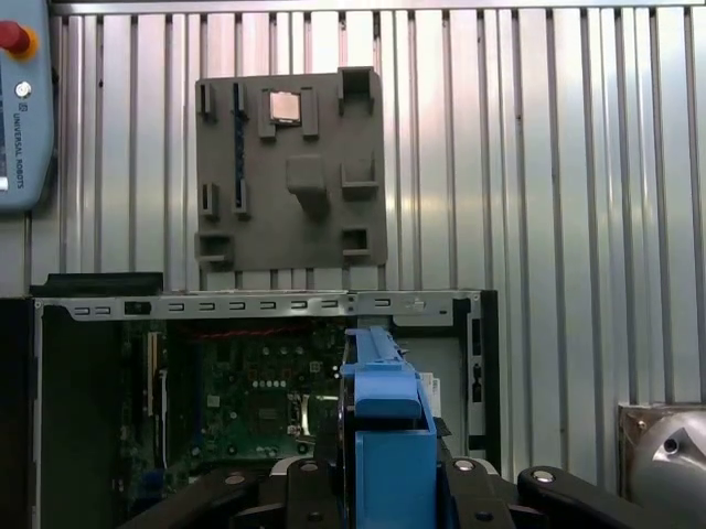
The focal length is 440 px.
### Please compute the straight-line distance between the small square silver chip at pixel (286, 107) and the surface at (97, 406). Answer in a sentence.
The distance from the small square silver chip at pixel (286, 107) to the surface at (97, 406) is 35.8 cm.

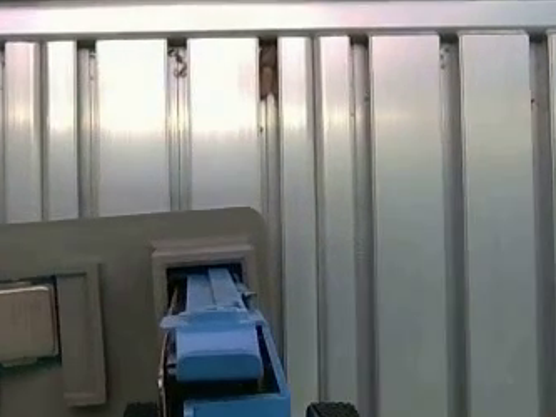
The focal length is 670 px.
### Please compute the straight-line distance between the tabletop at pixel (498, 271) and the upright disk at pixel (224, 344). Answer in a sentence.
The distance from the tabletop at pixel (498, 271) to the upright disk at pixel (224, 344) is 20.0 cm.

